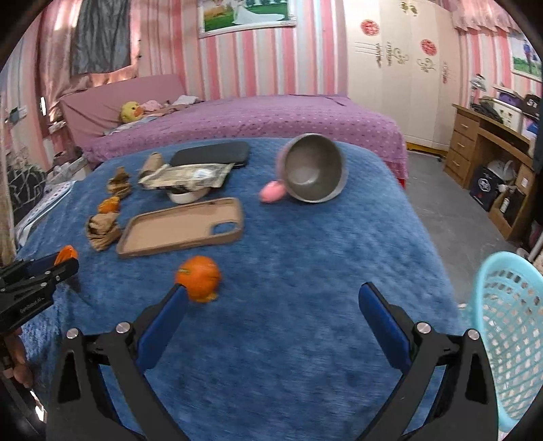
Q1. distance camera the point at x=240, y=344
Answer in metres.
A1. Approx. 0.124 m.

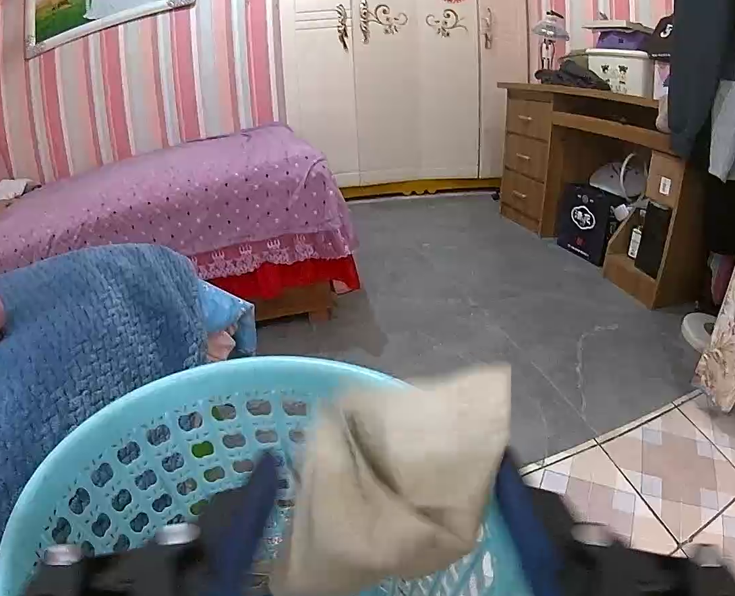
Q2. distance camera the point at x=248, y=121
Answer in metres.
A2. Approx. 2.687 m.

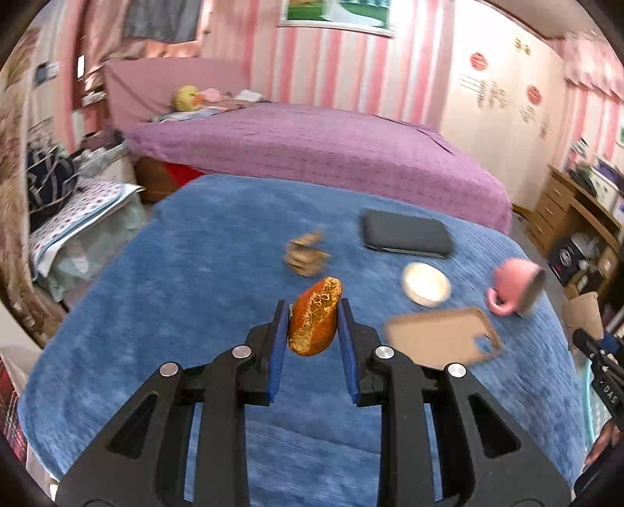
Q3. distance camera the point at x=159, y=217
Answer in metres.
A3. Approx. 0.336 m.

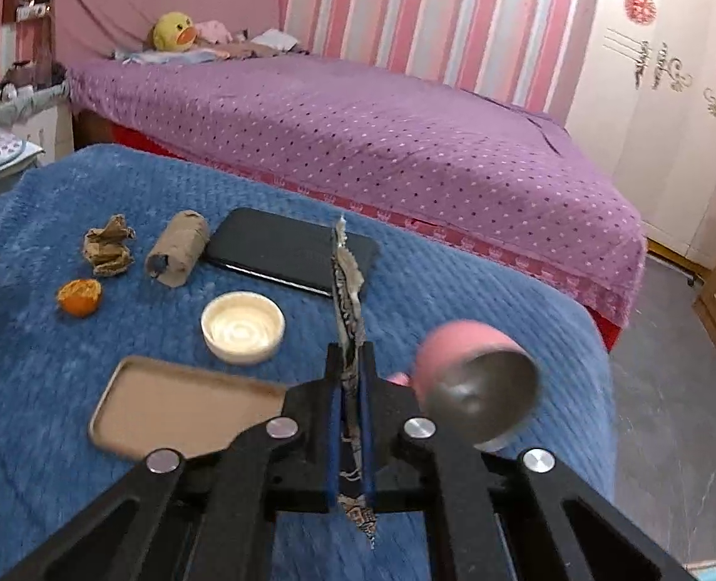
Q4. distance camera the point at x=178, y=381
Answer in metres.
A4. Approx. 0.240 m.

